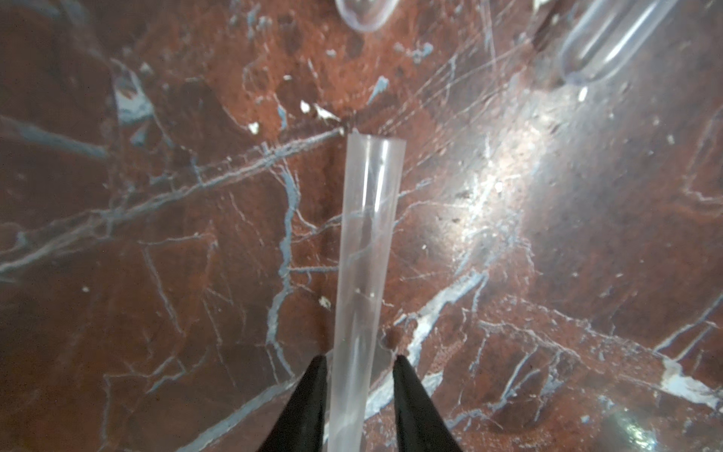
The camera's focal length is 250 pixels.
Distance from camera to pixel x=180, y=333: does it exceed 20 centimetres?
No.
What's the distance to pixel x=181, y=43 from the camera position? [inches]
2.5 inches.
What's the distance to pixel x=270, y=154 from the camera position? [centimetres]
7.4 centimetres.
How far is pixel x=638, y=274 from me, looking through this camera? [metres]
0.090 metres.
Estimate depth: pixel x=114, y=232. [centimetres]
8.2 centimetres.
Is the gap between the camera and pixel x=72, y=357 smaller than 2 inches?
No.
